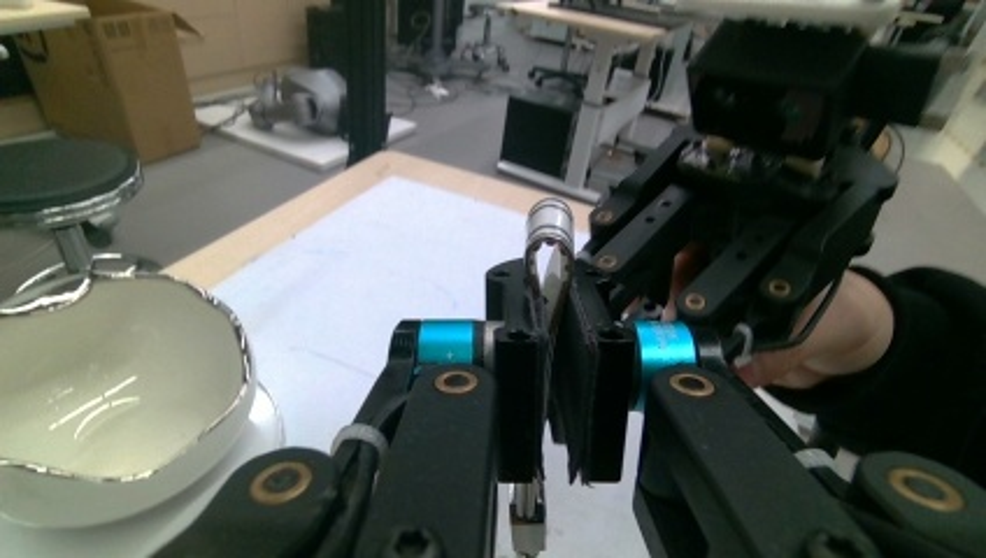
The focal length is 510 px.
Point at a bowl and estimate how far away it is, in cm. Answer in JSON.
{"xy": [129, 382], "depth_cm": 30.5}
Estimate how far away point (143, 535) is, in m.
0.27
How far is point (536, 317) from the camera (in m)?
0.10
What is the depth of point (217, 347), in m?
0.30
